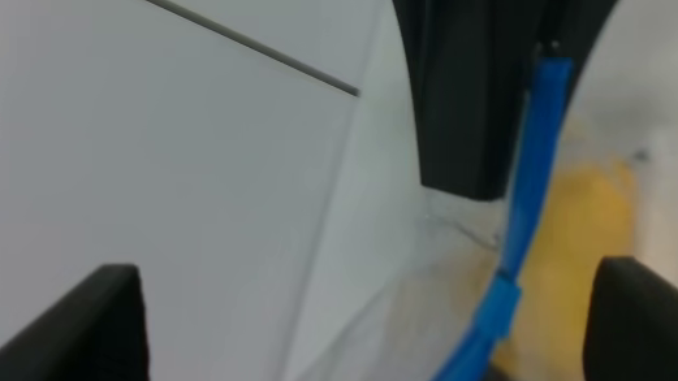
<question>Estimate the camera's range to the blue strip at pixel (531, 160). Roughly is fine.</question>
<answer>16cm</answer>
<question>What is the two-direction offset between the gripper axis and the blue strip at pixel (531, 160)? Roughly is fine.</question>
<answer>right: 3cm and up: 0cm</answer>
